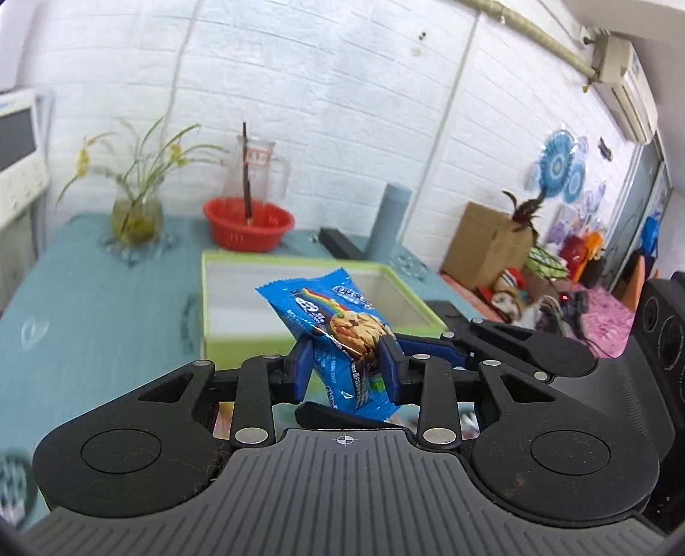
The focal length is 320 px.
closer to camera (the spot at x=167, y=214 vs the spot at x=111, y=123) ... spot at x=111, y=123
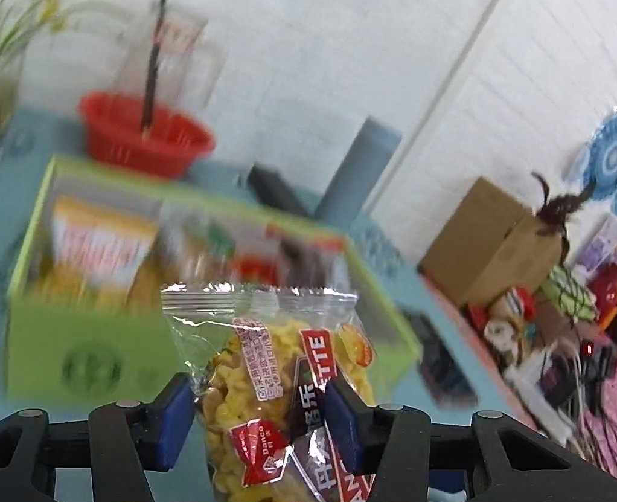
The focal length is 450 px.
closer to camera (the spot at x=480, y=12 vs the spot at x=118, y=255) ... spot at x=118, y=255
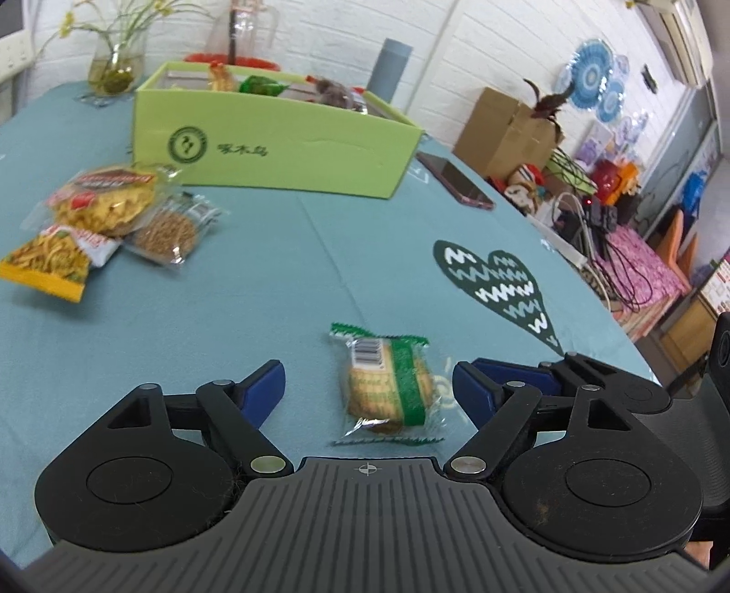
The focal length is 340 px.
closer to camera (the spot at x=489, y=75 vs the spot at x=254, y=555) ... spot at x=254, y=555
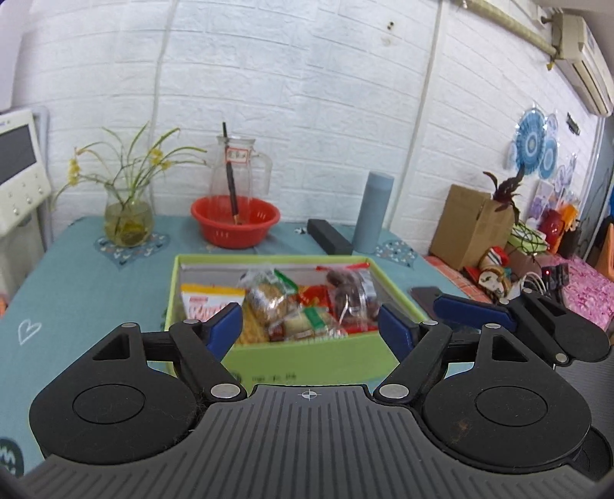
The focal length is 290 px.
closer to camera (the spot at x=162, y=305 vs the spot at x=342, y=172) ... spot at x=162, y=305
